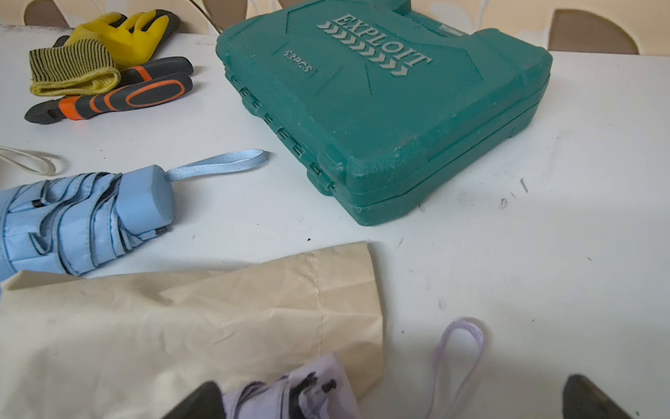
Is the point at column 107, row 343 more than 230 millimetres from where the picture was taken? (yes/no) No
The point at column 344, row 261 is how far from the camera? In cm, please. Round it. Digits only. 19
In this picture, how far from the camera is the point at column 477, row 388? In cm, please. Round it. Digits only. 15
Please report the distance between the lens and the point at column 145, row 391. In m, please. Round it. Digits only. 0.16
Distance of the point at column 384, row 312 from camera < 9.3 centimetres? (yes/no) No
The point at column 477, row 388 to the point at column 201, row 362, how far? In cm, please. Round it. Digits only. 13
